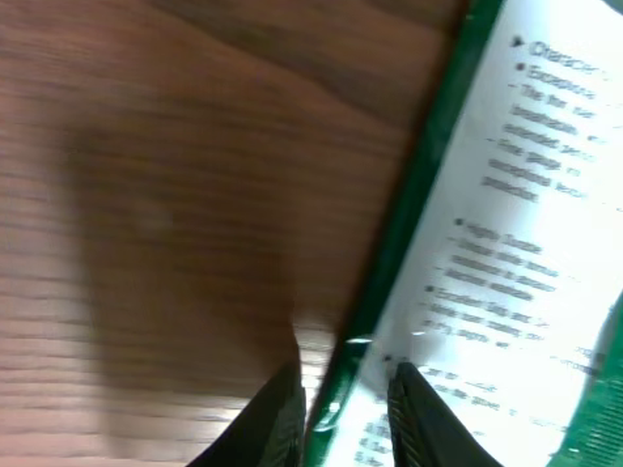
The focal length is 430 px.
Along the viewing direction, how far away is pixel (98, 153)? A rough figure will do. 8 centimeters.
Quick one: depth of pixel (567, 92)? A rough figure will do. Around 8 centimeters.
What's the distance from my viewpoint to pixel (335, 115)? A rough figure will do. It's roughly 8 centimeters from the lens.
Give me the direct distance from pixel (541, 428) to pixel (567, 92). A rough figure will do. Straight line: 8 centimeters.
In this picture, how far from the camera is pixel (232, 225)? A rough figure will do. 9 centimeters or so.
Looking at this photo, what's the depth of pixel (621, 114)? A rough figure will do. 9 centimeters from the camera.
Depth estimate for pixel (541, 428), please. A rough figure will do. Looks like 10 centimeters.
